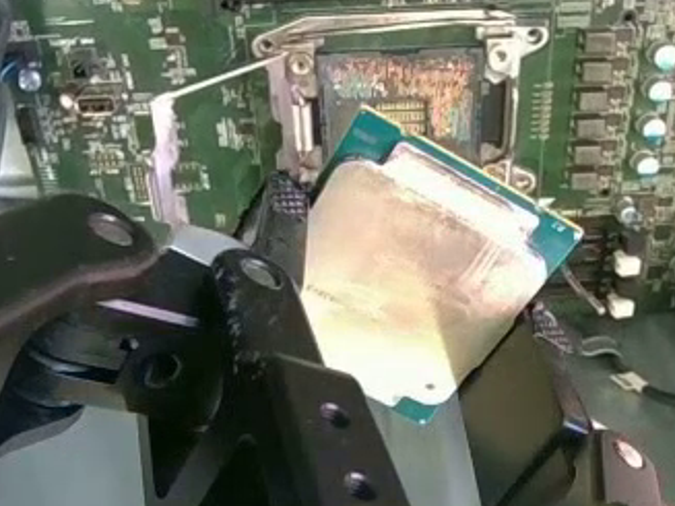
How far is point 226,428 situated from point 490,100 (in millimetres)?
231

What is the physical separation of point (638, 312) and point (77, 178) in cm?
23.8

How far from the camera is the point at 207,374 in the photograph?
0.366ft

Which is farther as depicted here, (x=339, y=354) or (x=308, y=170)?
(x=308, y=170)

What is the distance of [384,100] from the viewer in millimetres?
302

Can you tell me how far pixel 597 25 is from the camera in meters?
0.29

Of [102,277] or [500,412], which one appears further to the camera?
[500,412]

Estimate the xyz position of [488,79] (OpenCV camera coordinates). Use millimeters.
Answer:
(54, -61, 297)

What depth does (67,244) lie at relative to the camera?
9.6cm

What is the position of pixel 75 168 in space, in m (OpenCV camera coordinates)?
(-0.102, -0.032, 0.323)

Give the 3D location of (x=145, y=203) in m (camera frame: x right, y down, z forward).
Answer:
(-0.076, -0.019, 0.329)

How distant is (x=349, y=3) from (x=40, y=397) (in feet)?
0.70

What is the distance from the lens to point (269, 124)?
0.31 meters

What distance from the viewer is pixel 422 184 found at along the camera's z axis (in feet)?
0.46

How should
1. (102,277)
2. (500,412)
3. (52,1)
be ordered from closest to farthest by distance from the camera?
1. (102,277)
2. (500,412)
3. (52,1)

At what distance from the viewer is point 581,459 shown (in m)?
0.11

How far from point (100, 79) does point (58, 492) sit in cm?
14.8

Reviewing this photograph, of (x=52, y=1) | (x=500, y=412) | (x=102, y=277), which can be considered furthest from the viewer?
(x=52, y=1)

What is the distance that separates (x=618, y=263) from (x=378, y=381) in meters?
0.20

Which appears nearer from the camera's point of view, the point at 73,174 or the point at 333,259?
the point at 333,259

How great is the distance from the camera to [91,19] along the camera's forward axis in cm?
29.4

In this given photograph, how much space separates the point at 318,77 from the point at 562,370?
188mm

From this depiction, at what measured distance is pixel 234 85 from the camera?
0.30 metres
